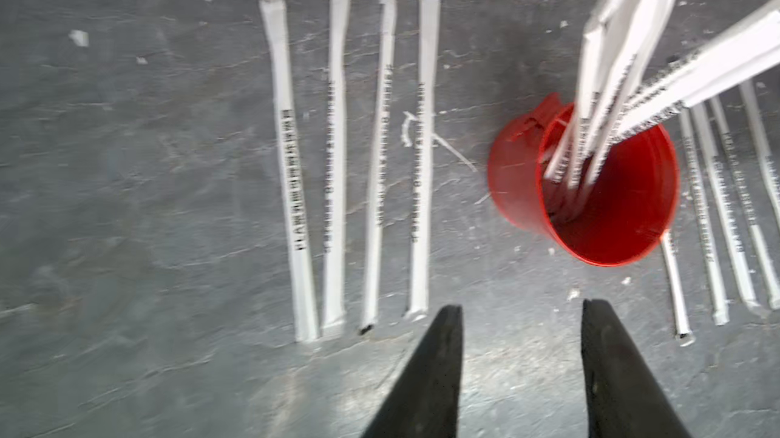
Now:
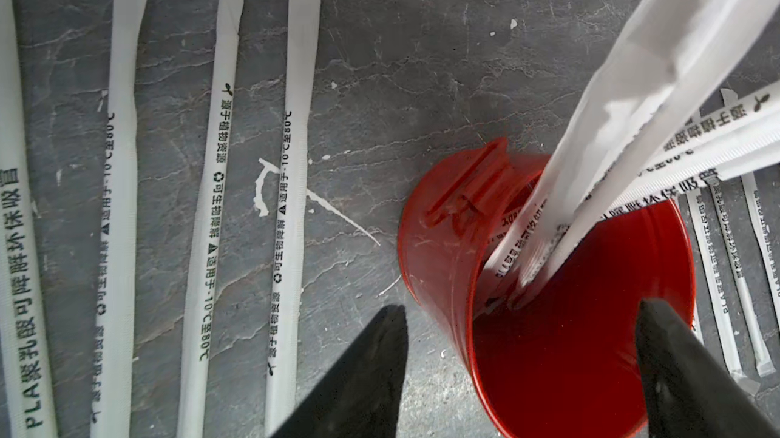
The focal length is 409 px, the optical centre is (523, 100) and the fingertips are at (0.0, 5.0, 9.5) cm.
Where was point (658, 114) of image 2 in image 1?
[627, 72]
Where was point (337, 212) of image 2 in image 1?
[450, 147]
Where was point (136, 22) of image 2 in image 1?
[343, 28]
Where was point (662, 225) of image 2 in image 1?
[658, 147]
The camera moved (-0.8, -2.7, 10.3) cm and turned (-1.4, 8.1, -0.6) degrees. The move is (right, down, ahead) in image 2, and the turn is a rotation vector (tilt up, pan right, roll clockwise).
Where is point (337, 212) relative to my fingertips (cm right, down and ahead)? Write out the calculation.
Same point in image 1: (450, 147)
Lens distortion: small
Corrected for the turn = (450, 147) rotated by (1.4, -8.1, 0.6) degrees = (388, 137)
Parallax in y = 137 − 212 = -75 px
Pixels from centre = 137 − 100 = 37 px
Depth = (focal length × move down − pixels from centre × move ahead) ÷ parallax = (409 × (-2.7) − 37 × 10.3) ÷ (-75) = (-1104.3 − 381.1) ÷ (-75) = -1485.4 ÷ (-75) = 19.8 cm
Right of the camera ≈ -8.9 cm
Down from the camera ≈ 5.0 cm
Offset = (right, down, depth) − fingertips = (-8.9, 5.0, 19.8) − (0.0, 5.0, 9.5) = (-8.9, 0.0, 10.3) cm
Between the fingers? no
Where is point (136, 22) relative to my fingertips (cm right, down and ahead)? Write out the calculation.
Same point in image 1: (343, 28)
Lens distortion: small
Corrected for the turn = (343, 28) rotated by (1.4, -8.1, 0.6) degrees = (269, 9)
Parallax in x = 269 − 136 = 133 px
Pixels from centre = 269 − 523 = -254 px
Depth = (focal length × move right − pixels from centre × move ahead) ÷ parallax = (409 × (-0.8) − (-254) × 10.3) ÷ 133 = (-327.2 − (-2616.2)) ÷ 133 = 2289 ÷ 133 = 17.2 cm
Right of the camera ≈ -16.3 cm
Down from the camera ≈ -3.1 cm
Offset = (right, down, depth) − fingertips = (-16.3, -3.1, 17.2) − (0.0, 5.0, 9.5) = (-16.3, -8.1, 7.7) cm
Between the fingers? no
